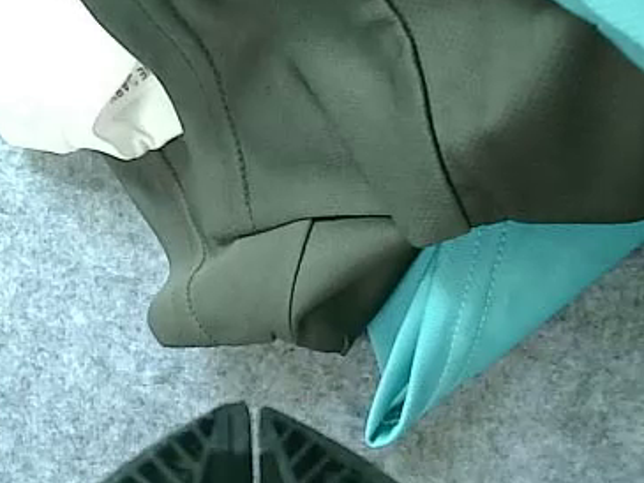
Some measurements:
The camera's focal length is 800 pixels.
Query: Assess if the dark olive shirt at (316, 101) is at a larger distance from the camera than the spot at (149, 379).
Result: No.
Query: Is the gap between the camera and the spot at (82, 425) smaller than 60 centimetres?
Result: Yes.
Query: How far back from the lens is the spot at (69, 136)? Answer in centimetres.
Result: 21.8 centimetres.
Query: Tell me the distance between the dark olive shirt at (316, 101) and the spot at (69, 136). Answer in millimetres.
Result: 75 millimetres.
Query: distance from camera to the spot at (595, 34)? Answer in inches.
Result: 5.6 inches.
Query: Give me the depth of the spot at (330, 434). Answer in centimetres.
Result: 22.9 centimetres.
